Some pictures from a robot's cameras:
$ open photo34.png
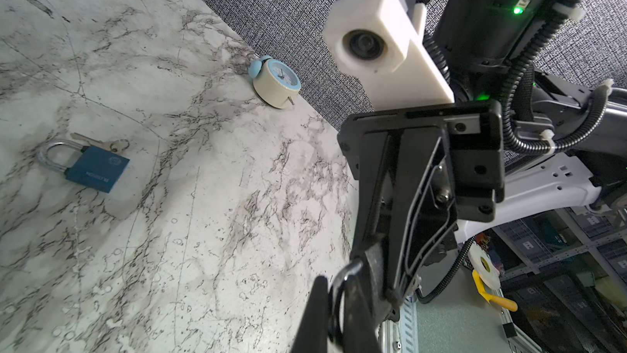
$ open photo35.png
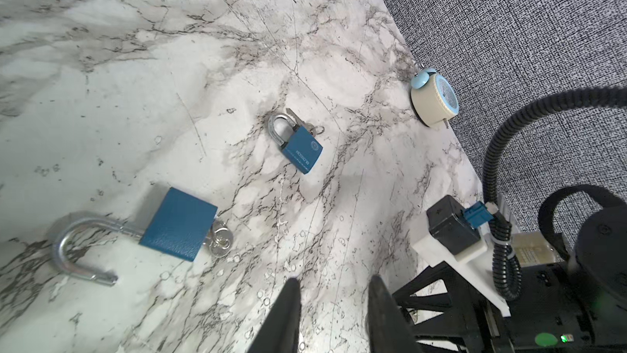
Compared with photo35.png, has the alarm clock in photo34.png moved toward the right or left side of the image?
left

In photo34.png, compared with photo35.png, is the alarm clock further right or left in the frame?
left

